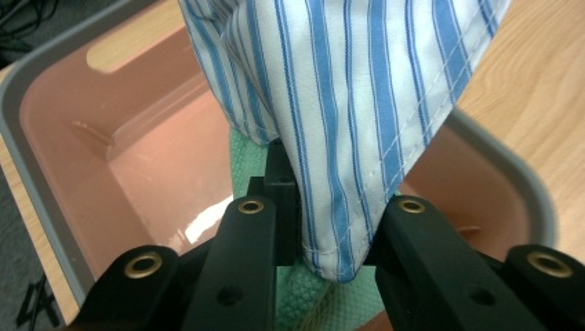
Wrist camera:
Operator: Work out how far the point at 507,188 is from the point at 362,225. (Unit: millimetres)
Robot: 126 mm
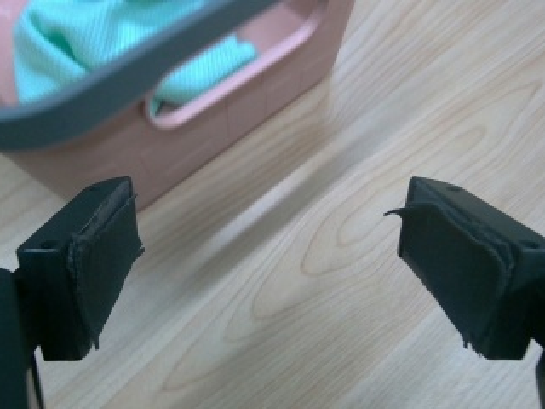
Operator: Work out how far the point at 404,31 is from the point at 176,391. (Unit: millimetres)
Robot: 236 mm
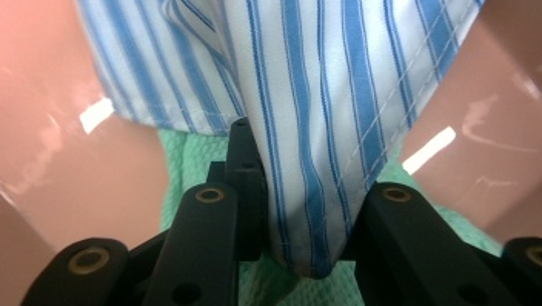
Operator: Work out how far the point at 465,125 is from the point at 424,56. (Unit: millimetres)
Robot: 61 mm
